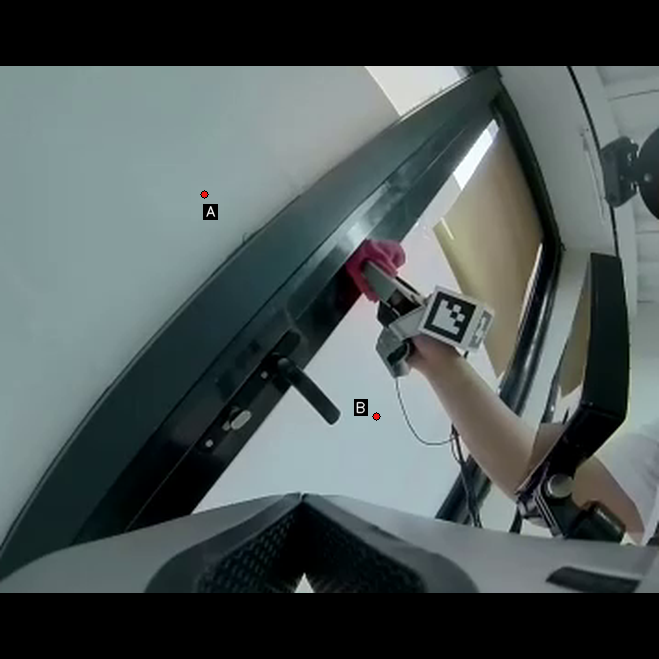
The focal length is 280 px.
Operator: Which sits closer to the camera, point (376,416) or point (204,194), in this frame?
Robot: Point (204,194).
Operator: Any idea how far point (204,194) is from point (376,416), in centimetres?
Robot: 49.8 cm.
